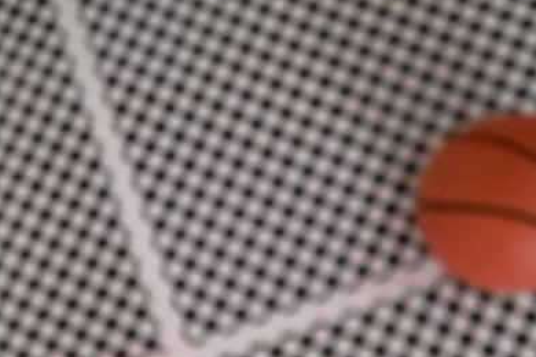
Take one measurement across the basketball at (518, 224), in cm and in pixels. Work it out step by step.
Actual size ≈ 5.6 cm
Endpoints: (518, 114), (518, 290)
Size in pixels = 290 - 114 = 176 px
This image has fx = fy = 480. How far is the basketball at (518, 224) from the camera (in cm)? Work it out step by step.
Distance from the camera = focal length * actual size / size in pixels = 480 * 5.6 / 176 = 15.3 cm
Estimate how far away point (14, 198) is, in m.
0.209
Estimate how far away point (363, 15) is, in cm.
20.3
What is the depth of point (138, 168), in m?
0.209
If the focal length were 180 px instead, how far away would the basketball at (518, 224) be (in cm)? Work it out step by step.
Distance from the camera = focal length * actual size / size in pixels = 180 * 5.6 / 176 = 5.7 cm
